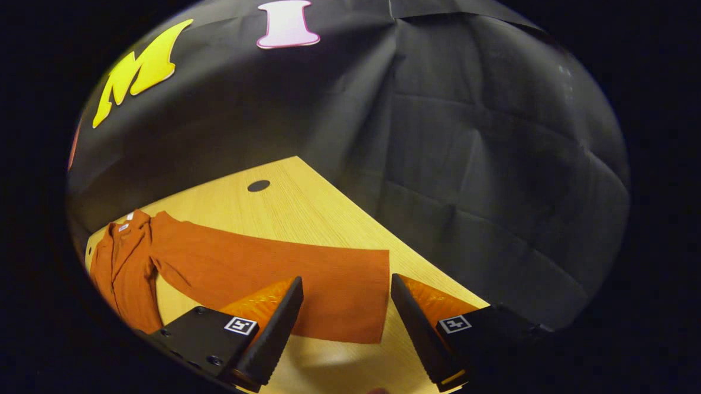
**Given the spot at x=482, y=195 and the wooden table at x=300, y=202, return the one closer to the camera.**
wooden table at x=300, y=202

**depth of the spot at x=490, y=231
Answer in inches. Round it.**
18

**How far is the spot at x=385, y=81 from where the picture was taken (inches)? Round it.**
21

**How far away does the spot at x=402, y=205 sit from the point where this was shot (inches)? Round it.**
28

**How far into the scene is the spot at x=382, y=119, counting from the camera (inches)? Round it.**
25

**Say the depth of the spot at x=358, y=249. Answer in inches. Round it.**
9

